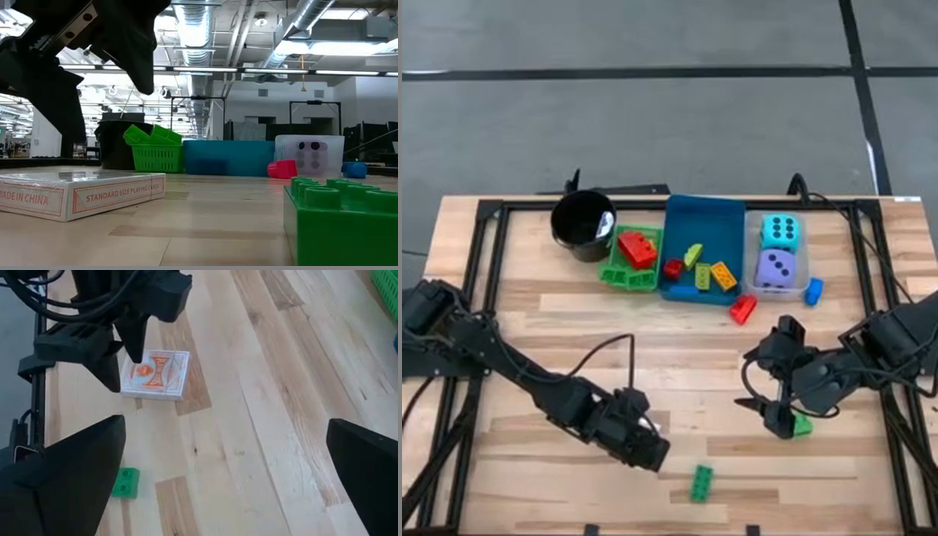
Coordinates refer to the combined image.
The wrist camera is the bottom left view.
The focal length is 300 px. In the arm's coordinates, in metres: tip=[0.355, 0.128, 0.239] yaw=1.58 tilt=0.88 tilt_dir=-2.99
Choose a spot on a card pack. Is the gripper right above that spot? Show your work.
Card pack: at (155, 375)
Where the gripper would land: (249, 504)
Offset right in the image ≈ -0.111 m
Offset up in the image ≈ 0.159 m
Image right, in the arm's axes = (cos(yaw), sin(yaw)) = (cos(1.58), sin(1.58)) = (-0.009, 1.000)
Image up, in the arm's axes = (-sin(yaw), cos(yaw)) = (-1.000, -0.009)
Move = offset right × image right + offset up × image up = -0.111 × (-0.009, 1.000) + 0.159 × (-1.000, -0.009) = (-0.158, -0.112) m
Goal = tip + move = (0.355, 0.128) + (-0.158, -0.112) = (0.197, 0.016) m
Length of the move = √((-0.158)² + (-0.112)²) = 0.194 m
Lined up (within 0.02 m)? 0.194 ≥ 0.02, so no
